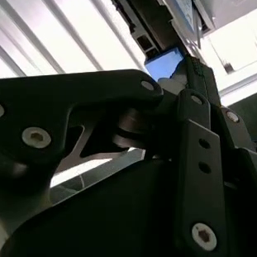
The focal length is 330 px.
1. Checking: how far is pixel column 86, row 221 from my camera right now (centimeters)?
7.0 centimeters
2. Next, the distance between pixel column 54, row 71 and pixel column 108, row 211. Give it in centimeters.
31.3 centimeters
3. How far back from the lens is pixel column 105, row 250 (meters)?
0.066 meters
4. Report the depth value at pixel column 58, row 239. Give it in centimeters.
6.4 centimeters
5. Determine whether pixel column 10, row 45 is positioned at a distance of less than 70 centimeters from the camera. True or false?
true
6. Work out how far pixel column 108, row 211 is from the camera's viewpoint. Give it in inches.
2.9 inches
